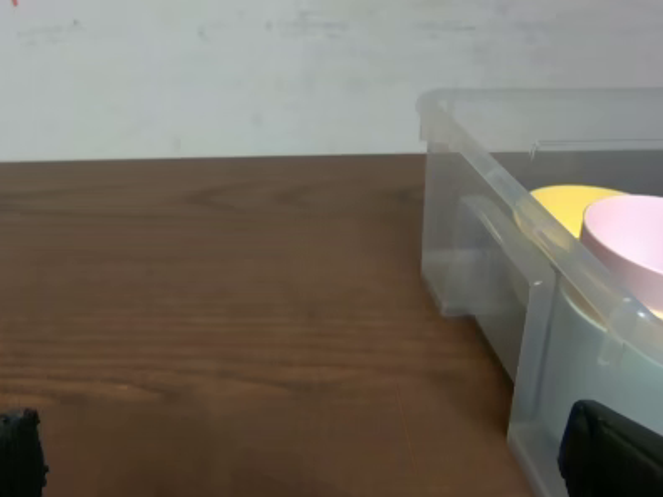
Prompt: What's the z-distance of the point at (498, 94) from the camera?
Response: Estimated at 392 millimeters.

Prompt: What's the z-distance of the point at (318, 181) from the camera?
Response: Estimated at 563 millimeters.

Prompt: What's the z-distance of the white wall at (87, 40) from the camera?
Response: Estimated at 516 millimeters.

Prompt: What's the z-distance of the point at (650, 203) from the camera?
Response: Estimated at 260 millimeters.

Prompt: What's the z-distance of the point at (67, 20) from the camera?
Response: Estimated at 505 millimeters.

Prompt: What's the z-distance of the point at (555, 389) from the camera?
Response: Estimated at 258 millimeters.

